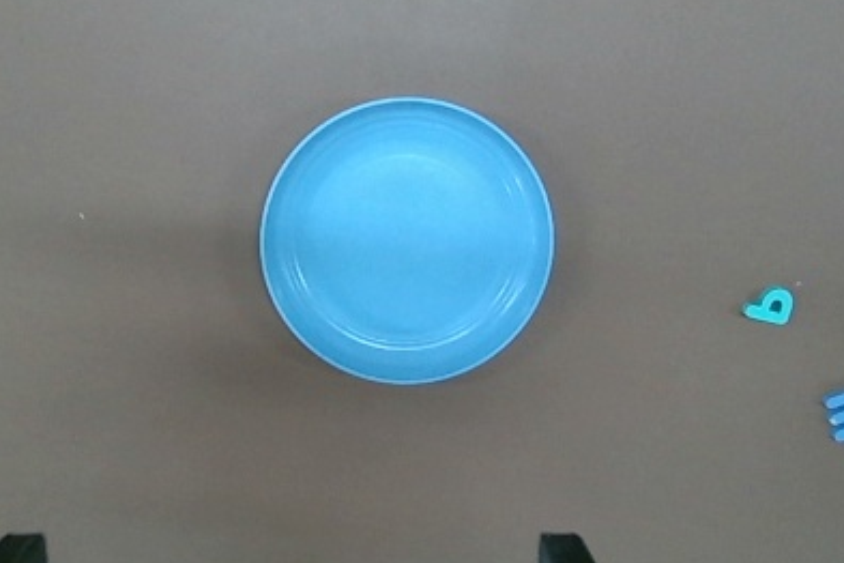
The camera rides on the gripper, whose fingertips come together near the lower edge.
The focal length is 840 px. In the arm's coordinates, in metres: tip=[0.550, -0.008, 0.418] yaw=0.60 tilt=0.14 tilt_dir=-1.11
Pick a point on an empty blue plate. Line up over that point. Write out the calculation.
Empty blue plate: at (404, 239)
Spot straight below the gripper: (344, 190)
Error right in the picture: about 0.041 m
Error up in the picture: about -0.035 m
Picture right, in the arm's axes = (cos(yaw), sin(yaw)) = (cos(0.60), sin(0.60)) = (0.825, 0.565)
Picture up, in the arm's axes = (-sin(yaw), cos(yaw)) = (-0.565, 0.825)
Move = error right * picture right + error up * picture up = 0.041 * (0.825, 0.565) + (-0.035) * (-0.565, 0.825) = (0.054, -0.006) m
Target = tip + move = (0.550, -0.008) + (0.054, -0.006) = (0.604, -0.014) m
Length of the move = sqrt(0.054^2 + (-0.006)^2) = 0.054 m
Lined up already (within 0.02 m)? 0.054 >= 0.02, so no
